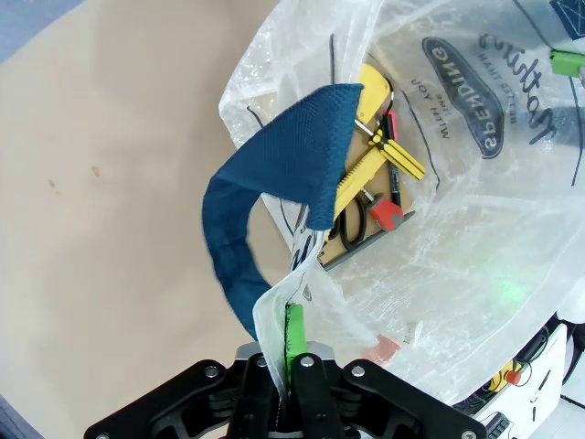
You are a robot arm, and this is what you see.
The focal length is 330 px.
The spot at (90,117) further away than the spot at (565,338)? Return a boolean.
false
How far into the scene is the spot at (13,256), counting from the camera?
about 11.8 in
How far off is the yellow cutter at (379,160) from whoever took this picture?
about 14.3 in
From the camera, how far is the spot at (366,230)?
about 15.9 in
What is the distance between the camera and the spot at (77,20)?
about 10.6 in
